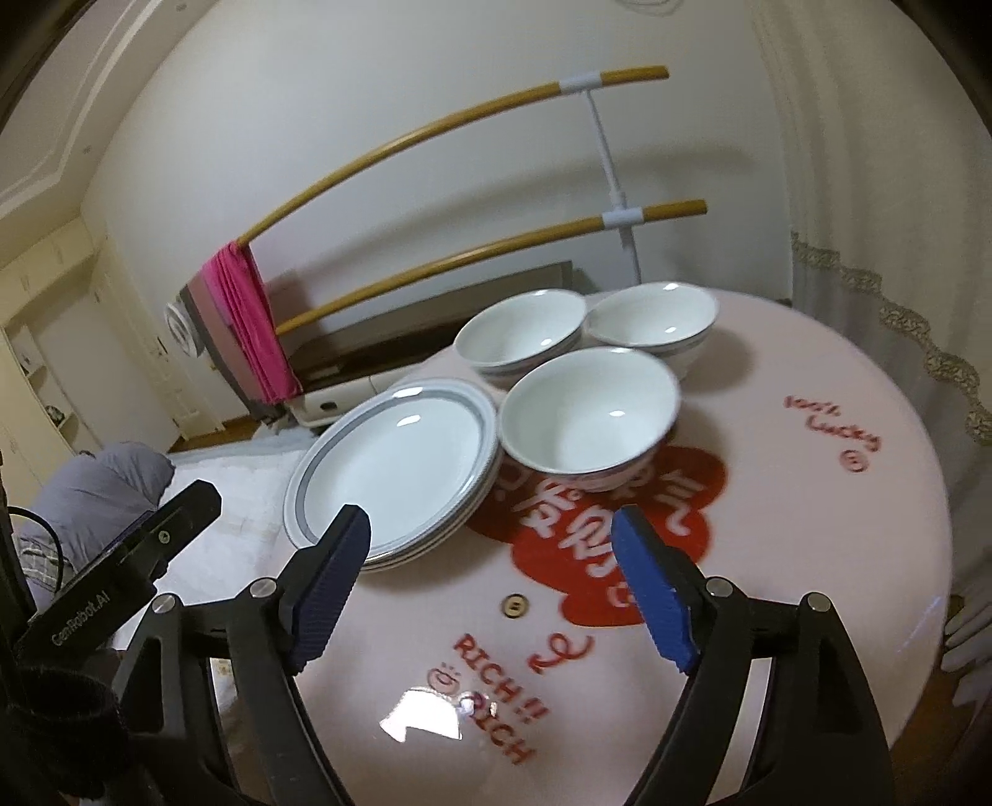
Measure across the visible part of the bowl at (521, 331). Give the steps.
Actual size ≈ 12.1 cm
Opposite edges: (469, 364), (581, 296)
Apparent size = √((581 − 469)² + (364 − 296)²) = 131 px
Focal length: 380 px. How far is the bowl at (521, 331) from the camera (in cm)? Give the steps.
Distance from the camera = focal length × actual size ÷ apparent size = 380 × 12.1 ÷ 131 = 35.1 cm
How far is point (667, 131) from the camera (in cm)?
100.1
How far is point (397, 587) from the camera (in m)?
0.243
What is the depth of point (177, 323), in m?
1.580
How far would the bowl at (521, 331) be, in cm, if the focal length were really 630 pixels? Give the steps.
Distance from the camera = focal length × actual size ÷ apparent size = 630 × 12.1 ÷ 131 = 58.2 cm
